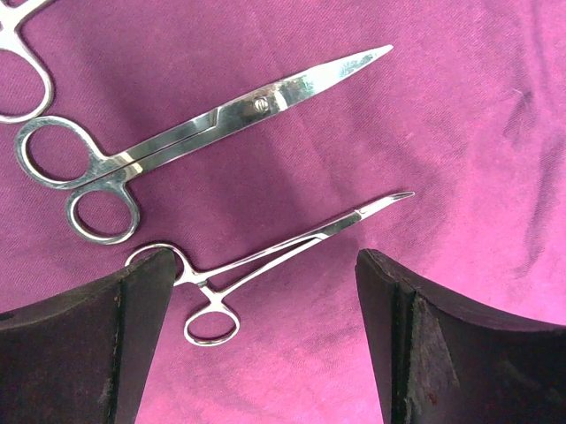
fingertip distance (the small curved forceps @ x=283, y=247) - 9 millimeters
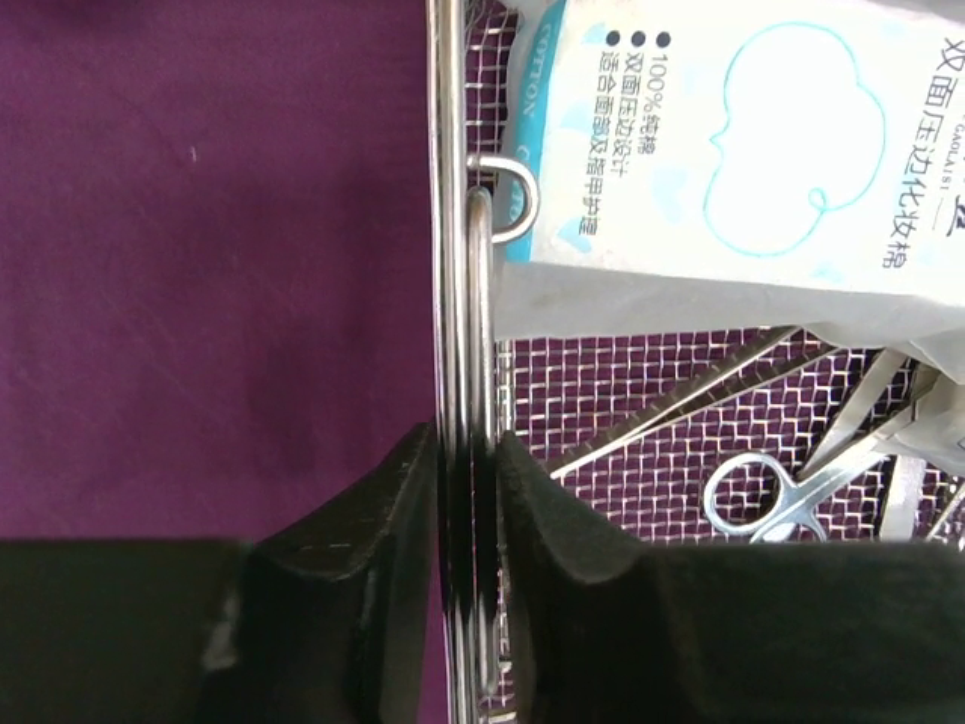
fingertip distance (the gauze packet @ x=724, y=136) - 92 millimeters
